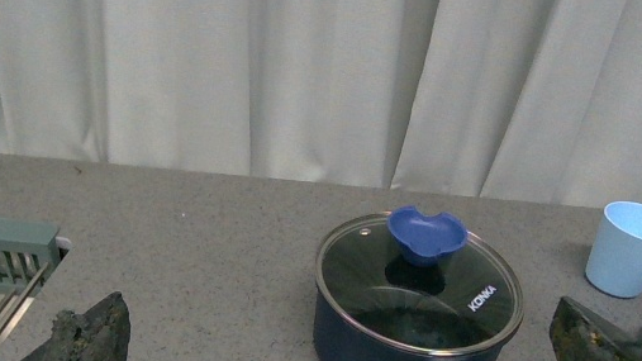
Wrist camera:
**Question:** To center the gripper on the pot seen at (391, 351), go left or right? Tell me briefly.
**Answer:** Right, no doubt.

**Question:** Am I supposed to move up or down in my camera frame to point at the pot? Tell me briefly.
**Answer:** Go down to aim at the pot.

